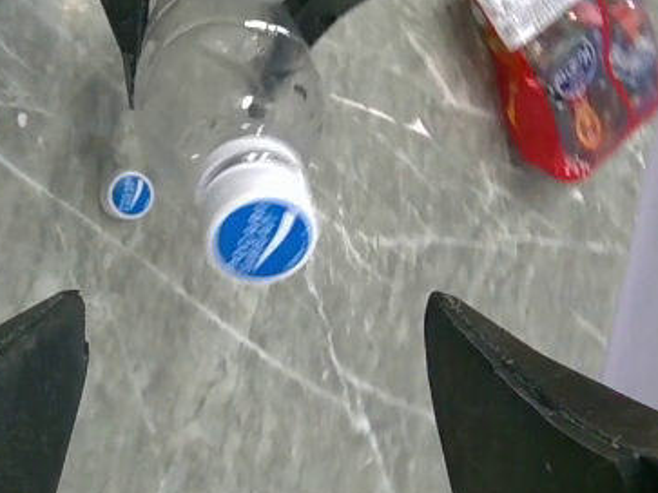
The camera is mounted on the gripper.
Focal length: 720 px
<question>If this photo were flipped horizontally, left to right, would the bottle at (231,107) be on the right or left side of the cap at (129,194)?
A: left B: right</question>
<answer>A</answer>
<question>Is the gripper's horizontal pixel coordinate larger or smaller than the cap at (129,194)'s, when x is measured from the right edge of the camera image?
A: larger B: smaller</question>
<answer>B</answer>
